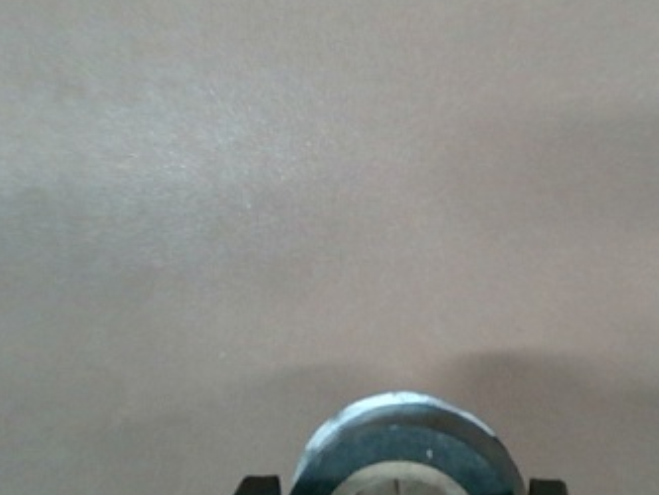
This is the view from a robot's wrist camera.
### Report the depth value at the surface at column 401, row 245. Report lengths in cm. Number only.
20.2

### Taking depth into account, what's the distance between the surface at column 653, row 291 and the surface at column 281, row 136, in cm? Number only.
10.3

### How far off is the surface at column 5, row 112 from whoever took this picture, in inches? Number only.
8.7

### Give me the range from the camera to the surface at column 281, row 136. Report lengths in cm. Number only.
20.5

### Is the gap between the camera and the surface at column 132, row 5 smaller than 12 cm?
No.

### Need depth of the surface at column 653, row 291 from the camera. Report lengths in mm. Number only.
189

